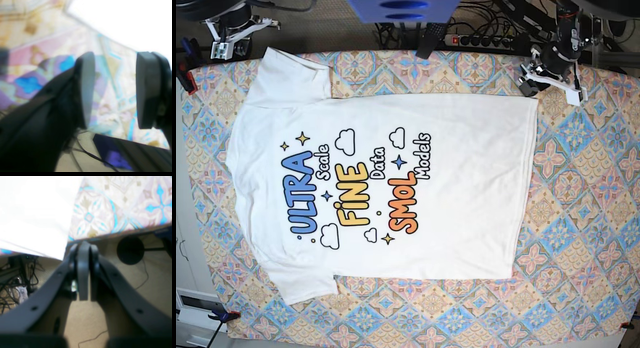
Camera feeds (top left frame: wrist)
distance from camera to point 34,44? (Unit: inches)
5.8 in.

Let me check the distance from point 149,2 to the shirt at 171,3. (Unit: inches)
1.1 in.

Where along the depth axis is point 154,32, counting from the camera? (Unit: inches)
6.7 in.

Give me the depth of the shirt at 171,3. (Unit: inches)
6.6 in.

